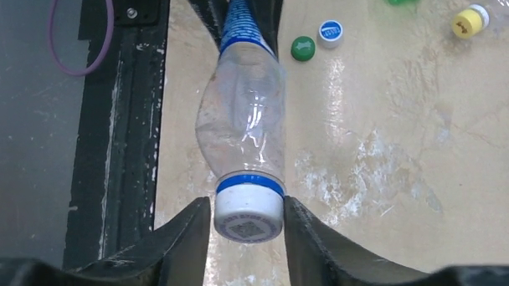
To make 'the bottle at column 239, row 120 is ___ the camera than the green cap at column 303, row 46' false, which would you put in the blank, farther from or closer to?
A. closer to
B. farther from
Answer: B
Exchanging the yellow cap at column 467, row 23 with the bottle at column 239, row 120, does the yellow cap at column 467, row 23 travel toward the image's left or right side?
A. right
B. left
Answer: B
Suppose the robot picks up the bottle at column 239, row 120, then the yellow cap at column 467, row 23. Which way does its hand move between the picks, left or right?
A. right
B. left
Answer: A
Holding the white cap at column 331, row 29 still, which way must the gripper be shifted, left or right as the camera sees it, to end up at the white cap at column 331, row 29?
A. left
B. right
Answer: B
